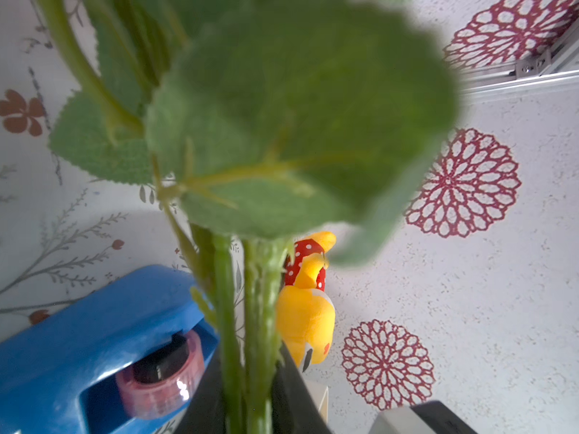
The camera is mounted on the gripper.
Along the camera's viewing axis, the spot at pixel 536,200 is 49.0 centimeters out.
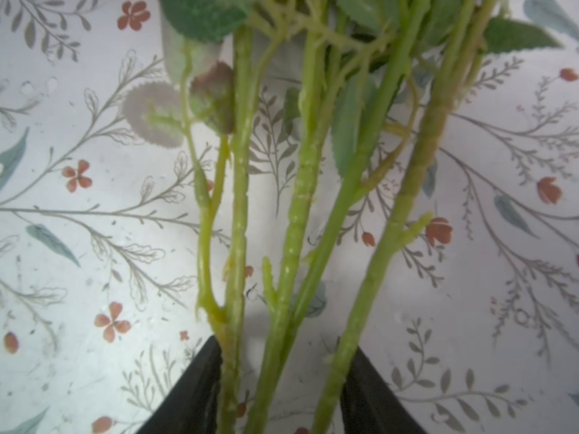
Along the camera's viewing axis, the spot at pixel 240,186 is 10.7 centimeters out.
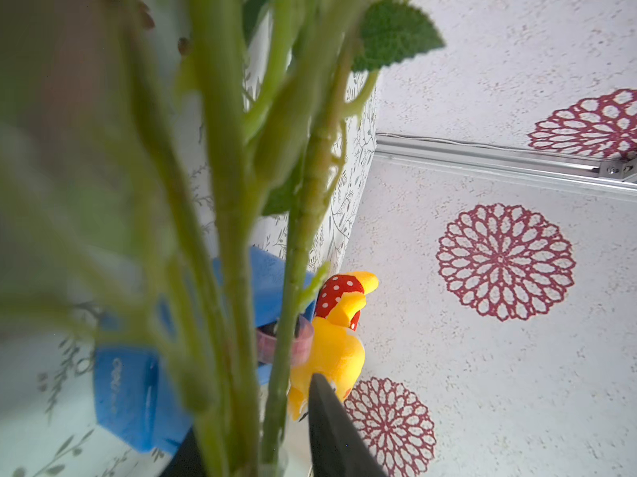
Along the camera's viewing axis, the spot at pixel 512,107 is 46.0 centimeters out.
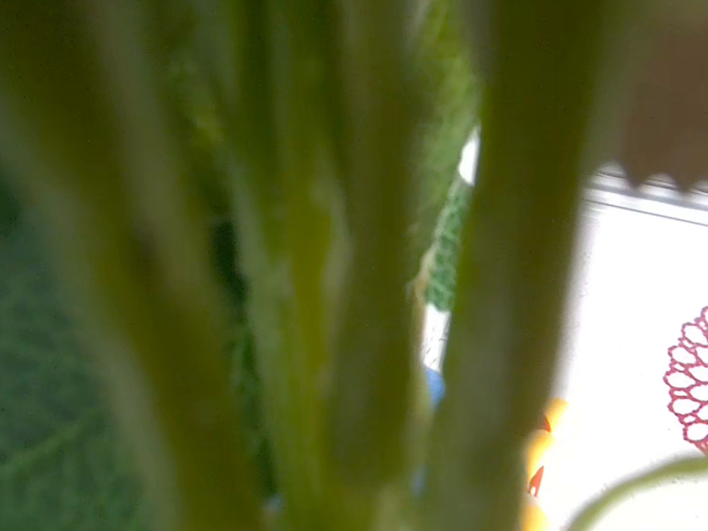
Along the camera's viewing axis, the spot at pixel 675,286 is 55.1 centimeters out.
